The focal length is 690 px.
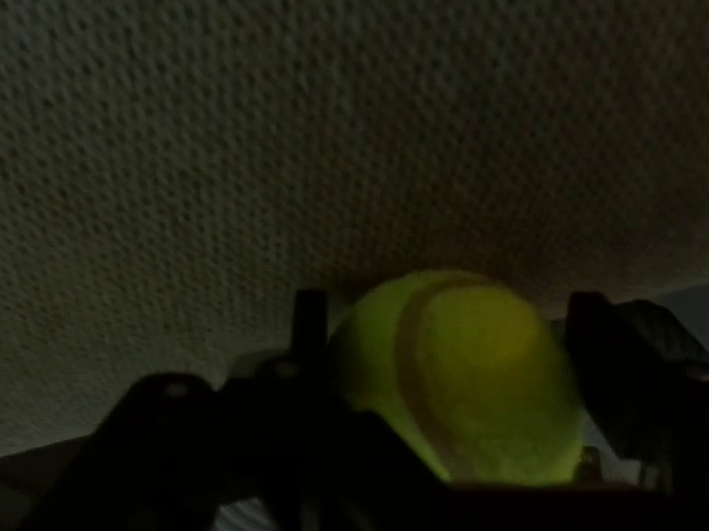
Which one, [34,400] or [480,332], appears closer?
[480,332]

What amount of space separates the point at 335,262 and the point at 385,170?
0.096ft

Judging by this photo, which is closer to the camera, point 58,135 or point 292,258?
point 58,135

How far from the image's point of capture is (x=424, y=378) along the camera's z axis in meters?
0.144

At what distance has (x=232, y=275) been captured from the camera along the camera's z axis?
0.531 ft

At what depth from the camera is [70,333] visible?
0.171 m

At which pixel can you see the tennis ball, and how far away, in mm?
(474, 375), 144 mm

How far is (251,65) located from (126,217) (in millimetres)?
44

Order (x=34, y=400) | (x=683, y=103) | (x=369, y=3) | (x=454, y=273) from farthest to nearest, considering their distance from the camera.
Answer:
(x=34, y=400)
(x=454, y=273)
(x=683, y=103)
(x=369, y=3)

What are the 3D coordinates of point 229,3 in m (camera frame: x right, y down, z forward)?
(-0.022, -0.046, 0.119)

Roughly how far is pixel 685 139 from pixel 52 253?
0.453ft

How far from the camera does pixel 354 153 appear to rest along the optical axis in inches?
5.50

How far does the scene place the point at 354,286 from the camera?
17.1 centimetres

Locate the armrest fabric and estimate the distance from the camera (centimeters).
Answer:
(237,150), 13.6 centimeters

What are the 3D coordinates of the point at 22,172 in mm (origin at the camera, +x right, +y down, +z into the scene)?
(-67, -19, 136)

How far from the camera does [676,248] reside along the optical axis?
183 mm

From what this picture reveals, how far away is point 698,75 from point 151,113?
105mm

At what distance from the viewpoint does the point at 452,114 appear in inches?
5.36

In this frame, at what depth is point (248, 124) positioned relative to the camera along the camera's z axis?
133 millimetres
